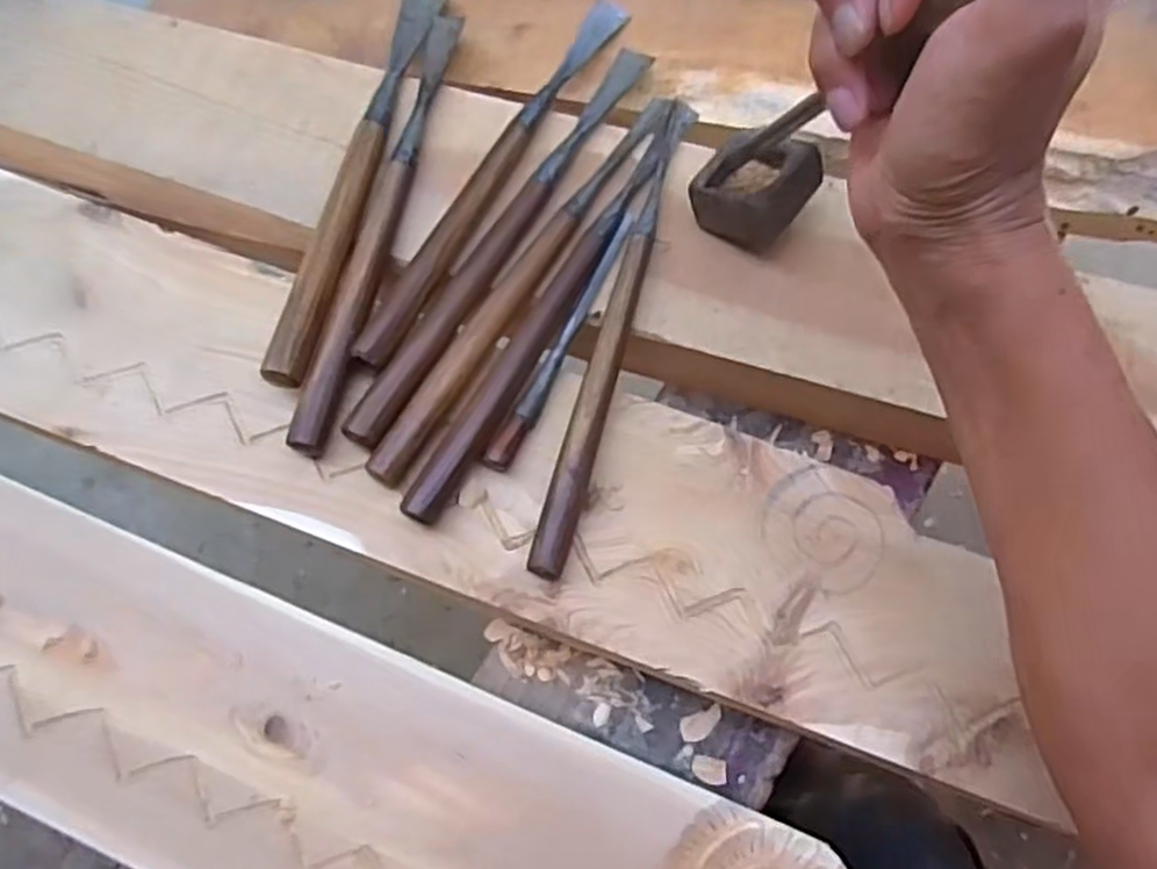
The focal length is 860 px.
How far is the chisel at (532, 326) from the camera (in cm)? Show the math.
Edges: (664, 146), (409, 517)
Actual span ~ 21.6 cm
Span in the image = sqrt((664 - 409)**2 + (517 - 146)**2) = 450 px
Depth = focal length * actual span / span in the image = 860 * 21.6 / 450 = 41.3 cm
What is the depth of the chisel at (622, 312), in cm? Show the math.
Edges: (684, 102), (542, 577)
Actual span ~ 24.0 cm
Span in the image = sqrt((684 - 542)**2 + (577 - 102)**2) = 496 px
Depth = focal length * actual span / span in the image = 860 * 24.0 / 496 = 41.6 cm
